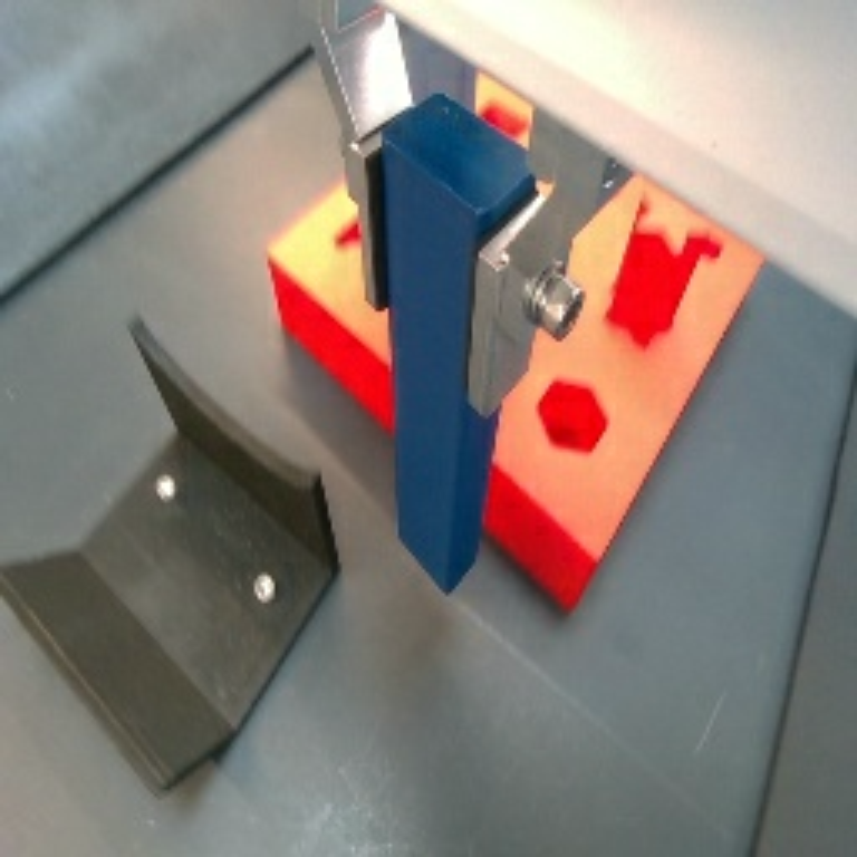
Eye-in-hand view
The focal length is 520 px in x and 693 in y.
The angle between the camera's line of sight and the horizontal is 55°.
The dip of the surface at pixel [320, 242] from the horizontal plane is 1°.
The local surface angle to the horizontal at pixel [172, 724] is 51°.
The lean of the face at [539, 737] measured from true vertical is 90°.
